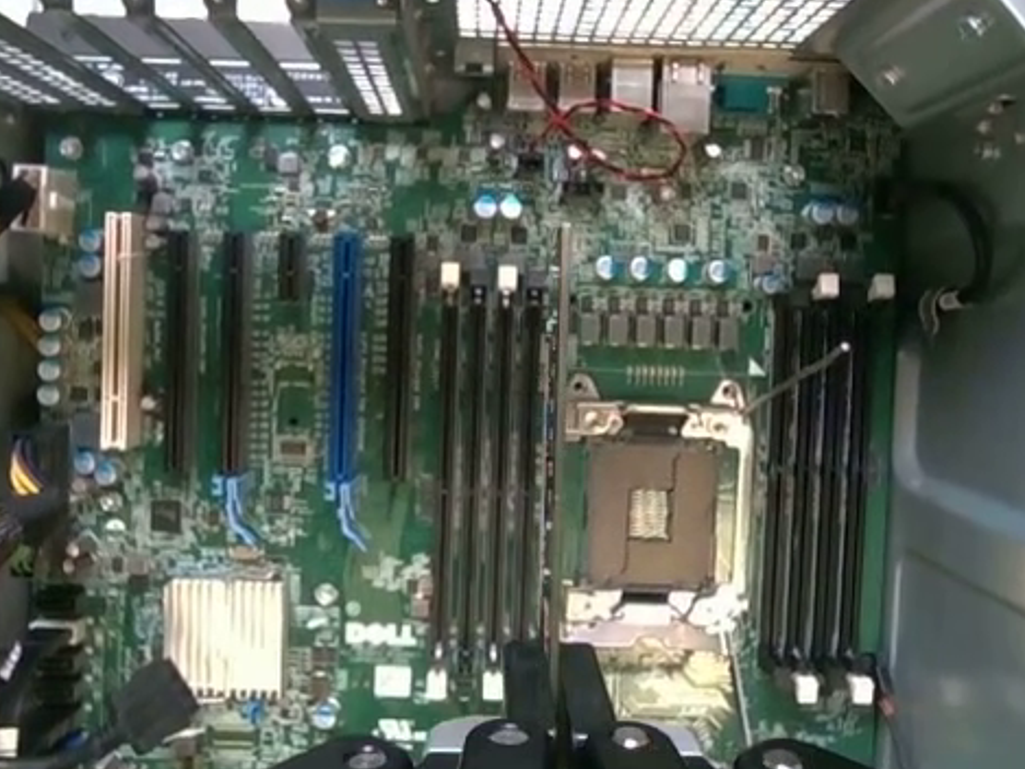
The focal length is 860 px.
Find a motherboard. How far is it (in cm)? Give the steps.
Pixel: (418, 398)
Opposite edges: (72, 483), (887, 430)
Apparent size = √((887 - 72)² + (483 - 430)²) = 817 px
Real size ≈ 30.5 cm
Distance = focal length · real size / apparent size = 860 · 30.5 / 817 = 32.1 cm
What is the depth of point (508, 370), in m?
0.323
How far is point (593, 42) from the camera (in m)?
0.285
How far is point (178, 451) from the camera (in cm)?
31.8
